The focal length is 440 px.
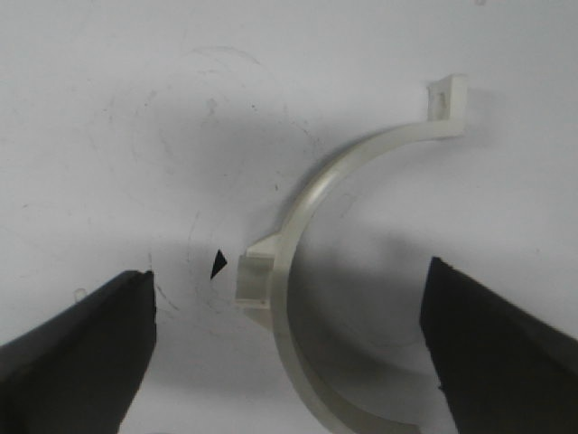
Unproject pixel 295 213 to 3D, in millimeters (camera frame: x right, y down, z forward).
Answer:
(2, 6, 154)

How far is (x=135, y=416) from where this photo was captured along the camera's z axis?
0.547 feet

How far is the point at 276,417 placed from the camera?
0.170 m

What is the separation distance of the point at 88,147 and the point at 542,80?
17.1cm

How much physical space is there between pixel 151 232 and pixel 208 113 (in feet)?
0.160

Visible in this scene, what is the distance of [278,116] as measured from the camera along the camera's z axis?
0.165 m

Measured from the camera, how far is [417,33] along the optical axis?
16.6 cm

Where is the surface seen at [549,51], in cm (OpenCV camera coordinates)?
(9.8, -5.5, 16.9)

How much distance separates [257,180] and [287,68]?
4.3 cm

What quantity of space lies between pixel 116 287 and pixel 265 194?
7.8 centimetres

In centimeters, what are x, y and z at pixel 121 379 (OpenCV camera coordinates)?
(-3.5, 3.8, 9.2)

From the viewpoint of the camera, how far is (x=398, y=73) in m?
0.166

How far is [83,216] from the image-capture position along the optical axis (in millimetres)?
163

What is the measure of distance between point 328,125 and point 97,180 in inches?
3.43

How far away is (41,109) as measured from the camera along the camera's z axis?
0.160 m

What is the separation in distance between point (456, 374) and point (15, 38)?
0.176 meters

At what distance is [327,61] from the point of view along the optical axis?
0.165 metres

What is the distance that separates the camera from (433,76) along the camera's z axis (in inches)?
6.59
